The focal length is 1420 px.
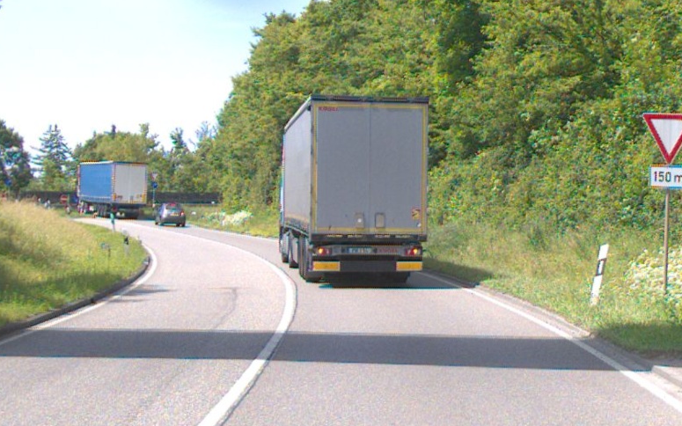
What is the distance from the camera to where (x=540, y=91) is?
39352mm

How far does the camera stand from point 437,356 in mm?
15773

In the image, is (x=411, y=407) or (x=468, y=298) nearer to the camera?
(x=411, y=407)

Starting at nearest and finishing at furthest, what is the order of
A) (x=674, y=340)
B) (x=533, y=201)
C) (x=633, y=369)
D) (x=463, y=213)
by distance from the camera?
(x=633, y=369)
(x=674, y=340)
(x=533, y=201)
(x=463, y=213)

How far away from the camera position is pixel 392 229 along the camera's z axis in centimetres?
3021

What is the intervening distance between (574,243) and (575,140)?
10.1 meters

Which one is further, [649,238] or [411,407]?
[649,238]

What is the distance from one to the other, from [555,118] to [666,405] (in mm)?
35357

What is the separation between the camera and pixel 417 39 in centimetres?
6522

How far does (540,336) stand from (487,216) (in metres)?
31.4

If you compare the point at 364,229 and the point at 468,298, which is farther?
the point at 364,229

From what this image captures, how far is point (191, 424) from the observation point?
1078 centimetres

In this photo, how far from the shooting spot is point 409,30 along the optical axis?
223 feet

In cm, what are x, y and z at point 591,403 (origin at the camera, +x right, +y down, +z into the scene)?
(208, 151, 1165)

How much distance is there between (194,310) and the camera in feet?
80.1

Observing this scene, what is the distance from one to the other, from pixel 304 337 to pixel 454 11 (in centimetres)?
4182

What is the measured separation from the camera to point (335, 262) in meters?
30.1

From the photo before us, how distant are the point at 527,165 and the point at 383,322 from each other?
27259 millimetres

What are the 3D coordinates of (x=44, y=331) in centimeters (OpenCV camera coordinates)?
(-407, 157, 2027)

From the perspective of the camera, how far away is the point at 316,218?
30.0 m

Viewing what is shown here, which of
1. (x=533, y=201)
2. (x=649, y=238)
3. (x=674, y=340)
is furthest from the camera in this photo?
(x=533, y=201)

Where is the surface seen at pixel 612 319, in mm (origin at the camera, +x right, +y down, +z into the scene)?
(3489, 1314, 18059)

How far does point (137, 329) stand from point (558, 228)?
2027 centimetres
